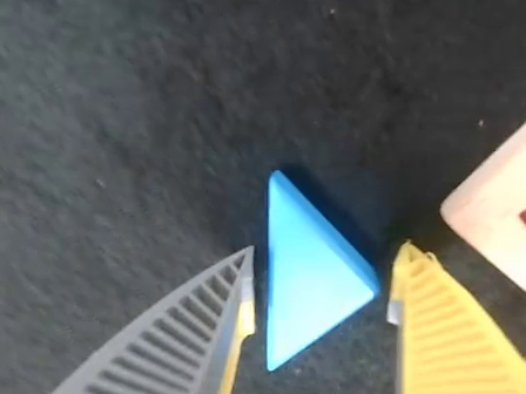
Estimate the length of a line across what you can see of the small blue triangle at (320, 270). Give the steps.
Physical size ≈ 2.1 cm
Edges: (268, 270), (375, 271)
Size in pixels = √((375 - 268)² + (271 - 270)²) = 107 px
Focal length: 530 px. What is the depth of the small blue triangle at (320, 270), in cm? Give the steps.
Distance = focal length × physical size / size in pixels = 530 × 2.1 / 107 = 10.4 cm
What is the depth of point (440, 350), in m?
0.089
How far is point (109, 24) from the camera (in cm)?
10.0
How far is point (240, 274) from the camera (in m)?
0.107
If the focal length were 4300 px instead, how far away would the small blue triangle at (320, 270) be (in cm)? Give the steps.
Distance = focal length × physical size / size in pixels = 4300 × 2.1 / 107 = 84.4 cm
